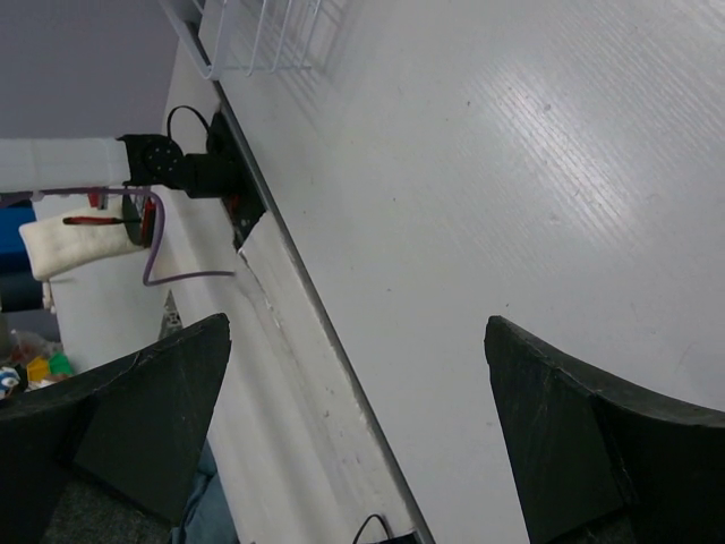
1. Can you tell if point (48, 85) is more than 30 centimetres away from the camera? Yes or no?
Yes
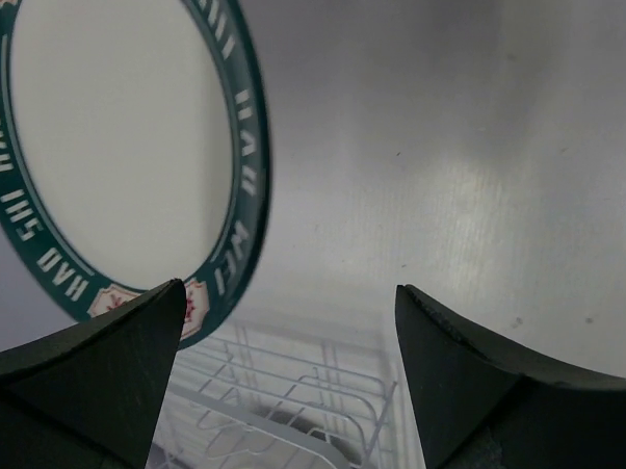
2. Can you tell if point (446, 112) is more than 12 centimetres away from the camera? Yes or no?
Yes
